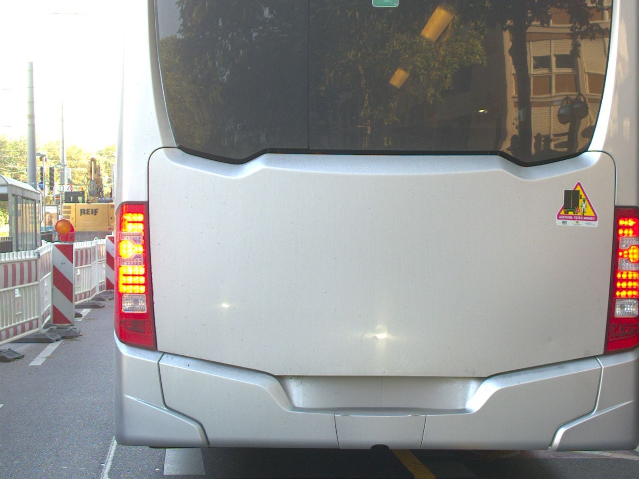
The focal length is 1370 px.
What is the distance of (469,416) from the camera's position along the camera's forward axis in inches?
249

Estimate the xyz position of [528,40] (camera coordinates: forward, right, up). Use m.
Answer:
(6.28, 0.96, 0.91)

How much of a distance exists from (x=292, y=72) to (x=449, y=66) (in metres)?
0.72

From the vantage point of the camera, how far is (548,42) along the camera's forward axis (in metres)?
6.30

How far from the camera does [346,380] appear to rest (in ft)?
20.6

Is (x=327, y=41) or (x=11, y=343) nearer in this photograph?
(x=327, y=41)

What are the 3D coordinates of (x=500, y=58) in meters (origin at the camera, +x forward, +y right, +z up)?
(6.28, 0.83, 0.83)

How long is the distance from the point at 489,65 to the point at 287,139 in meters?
0.98

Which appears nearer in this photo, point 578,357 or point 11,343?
point 578,357

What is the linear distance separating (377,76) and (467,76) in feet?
1.36

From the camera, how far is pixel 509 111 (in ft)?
20.6

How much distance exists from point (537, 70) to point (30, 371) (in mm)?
8289

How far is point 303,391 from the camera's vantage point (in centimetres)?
632

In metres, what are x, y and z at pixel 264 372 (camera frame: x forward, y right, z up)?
(6.31, -0.26, -0.61)

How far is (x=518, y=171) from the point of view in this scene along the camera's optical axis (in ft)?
20.7

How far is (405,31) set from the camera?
6.27 m

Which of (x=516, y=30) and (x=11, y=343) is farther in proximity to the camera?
(x=11, y=343)

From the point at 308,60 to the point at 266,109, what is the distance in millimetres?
293

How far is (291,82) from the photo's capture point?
6.29 meters

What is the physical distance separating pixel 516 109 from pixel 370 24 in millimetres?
774

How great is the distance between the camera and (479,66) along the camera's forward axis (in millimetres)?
6275
